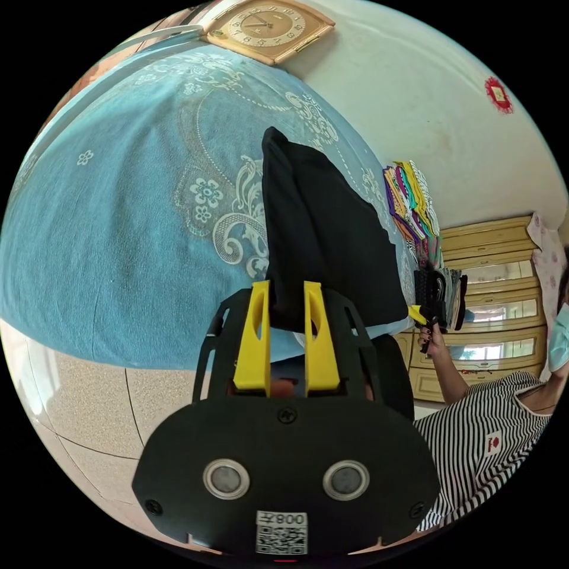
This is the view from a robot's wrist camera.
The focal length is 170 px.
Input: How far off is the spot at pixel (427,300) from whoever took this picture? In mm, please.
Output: 1054
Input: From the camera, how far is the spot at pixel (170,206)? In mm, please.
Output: 159
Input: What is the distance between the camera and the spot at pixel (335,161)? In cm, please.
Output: 46.0
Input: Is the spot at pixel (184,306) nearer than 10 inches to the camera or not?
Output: yes
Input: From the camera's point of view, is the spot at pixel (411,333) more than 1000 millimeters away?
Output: yes
